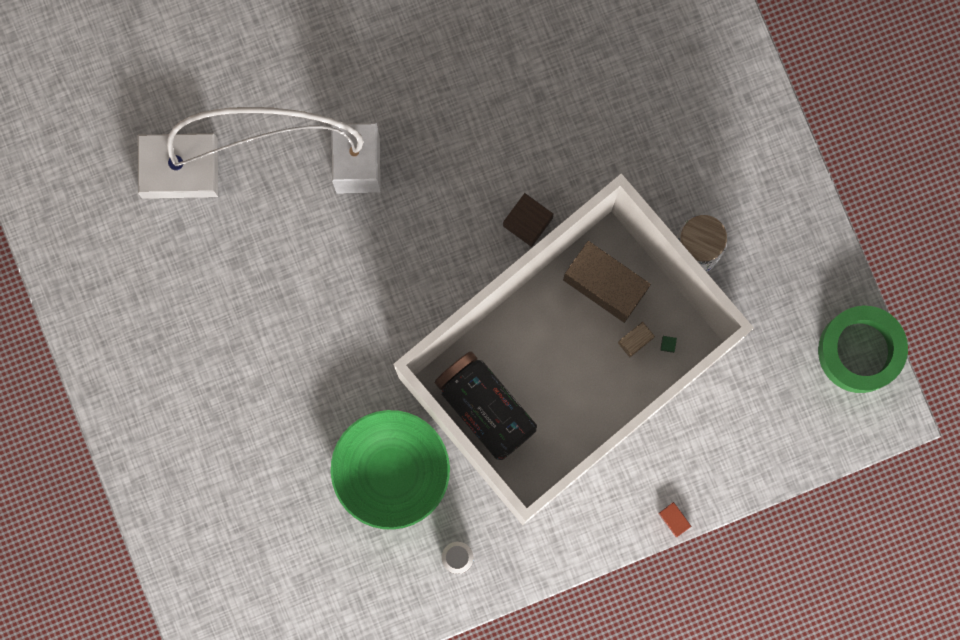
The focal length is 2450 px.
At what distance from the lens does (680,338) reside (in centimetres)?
332.3

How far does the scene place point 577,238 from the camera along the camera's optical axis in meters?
3.323

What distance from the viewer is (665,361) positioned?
3.320 m

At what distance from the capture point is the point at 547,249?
3.149 metres

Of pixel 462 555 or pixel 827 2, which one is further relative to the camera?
pixel 827 2

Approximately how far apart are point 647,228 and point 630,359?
0.722ft

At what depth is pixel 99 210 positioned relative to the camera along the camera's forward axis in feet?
10.975

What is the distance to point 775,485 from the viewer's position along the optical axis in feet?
10.843

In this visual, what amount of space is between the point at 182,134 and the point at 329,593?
651 millimetres

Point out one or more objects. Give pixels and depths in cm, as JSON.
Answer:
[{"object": "block", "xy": [528, 219], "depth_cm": 329.4}]

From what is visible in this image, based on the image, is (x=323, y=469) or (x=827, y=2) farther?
(x=827, y=2)

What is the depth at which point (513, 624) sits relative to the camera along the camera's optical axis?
391.6cm

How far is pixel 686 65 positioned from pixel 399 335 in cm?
54.3

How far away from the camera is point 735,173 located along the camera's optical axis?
3.350m

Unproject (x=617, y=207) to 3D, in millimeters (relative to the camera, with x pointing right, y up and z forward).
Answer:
(184, 151, 3272)

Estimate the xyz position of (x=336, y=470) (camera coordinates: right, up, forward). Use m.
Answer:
(-0.192, -0.201, 3.265)

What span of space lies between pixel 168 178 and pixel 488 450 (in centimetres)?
56.7
